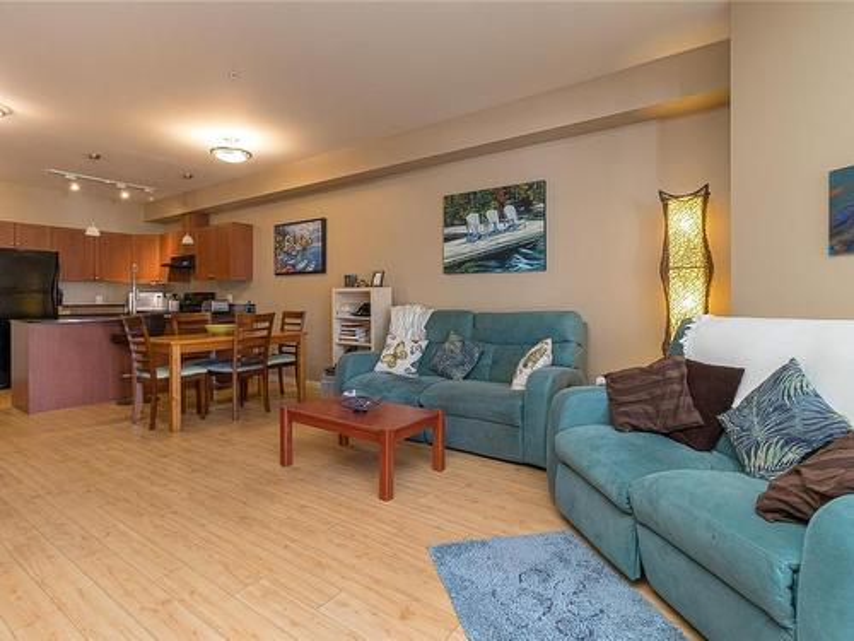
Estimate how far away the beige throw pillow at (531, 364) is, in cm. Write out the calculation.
Edge pixels: (511, 383), (552, 346)
Real size ~ 38.0 cm
Size in the image = sqrt((552 - 511)**2 + (383 - 346)**2) = 55 px
Focal length ~ 480 px
Depth = focal length * real size / size in the image = 480 * 38.0 / 55 = 331.6 cm
